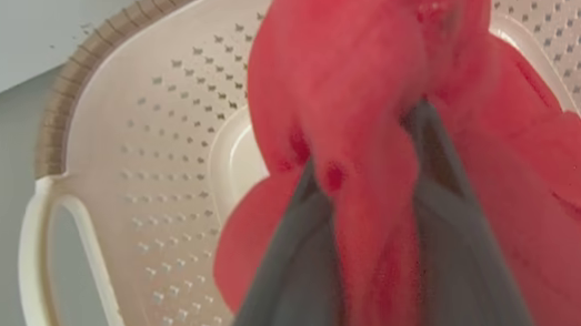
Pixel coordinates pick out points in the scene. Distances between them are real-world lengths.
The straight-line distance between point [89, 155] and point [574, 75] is 27.7cm.
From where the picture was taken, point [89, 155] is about 27.9cm away.
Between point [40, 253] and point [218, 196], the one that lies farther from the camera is point [218, 196].
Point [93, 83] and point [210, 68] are 7.0cm apart.
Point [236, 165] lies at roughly 38.3cm from the camera.
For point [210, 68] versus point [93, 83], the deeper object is point [210, 68].
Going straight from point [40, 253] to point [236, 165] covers 15.7cm.
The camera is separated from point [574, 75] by 31.6cm.
